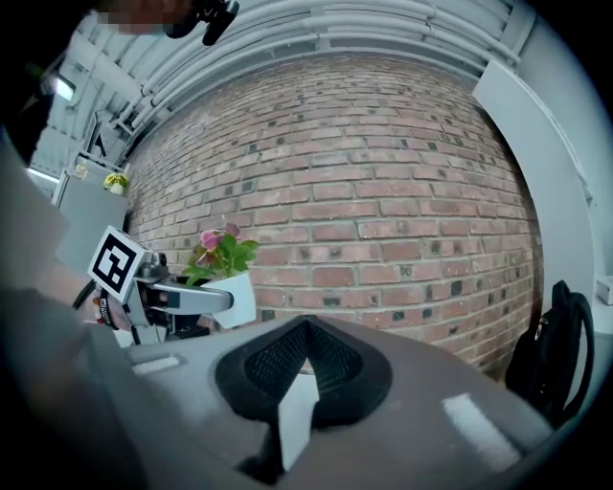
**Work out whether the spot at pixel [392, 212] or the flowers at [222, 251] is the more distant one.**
the spot at pixel [392, 212]

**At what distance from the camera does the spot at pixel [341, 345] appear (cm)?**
6.9 cm

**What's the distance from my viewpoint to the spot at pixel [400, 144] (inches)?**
14.9 in

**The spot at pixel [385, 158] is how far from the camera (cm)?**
38.2 cm

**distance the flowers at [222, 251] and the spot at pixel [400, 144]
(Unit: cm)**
58.3 cm

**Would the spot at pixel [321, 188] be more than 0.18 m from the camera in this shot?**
yes

